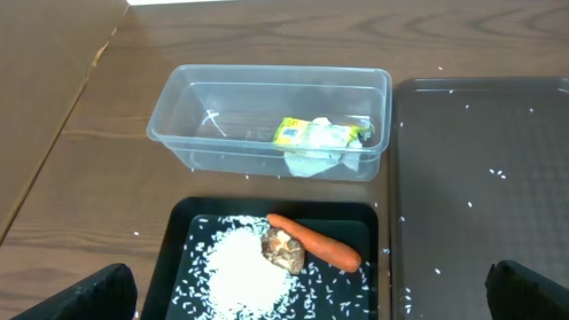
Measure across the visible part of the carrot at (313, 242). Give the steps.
Physical span ≈ 13.0 cm
Edge pixels: (269, 220), (359, 265)
Apparent span = √((359 − 269)² + (265 − 220)²) = 101 px
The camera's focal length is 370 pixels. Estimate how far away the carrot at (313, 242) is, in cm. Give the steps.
Depth = focal length × physical span ÷ apparent span = 370 × 13.0 ÷ 101 = 47.6 cm
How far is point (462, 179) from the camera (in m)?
0.51
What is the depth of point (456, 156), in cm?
52.4
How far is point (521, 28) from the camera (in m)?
0.64
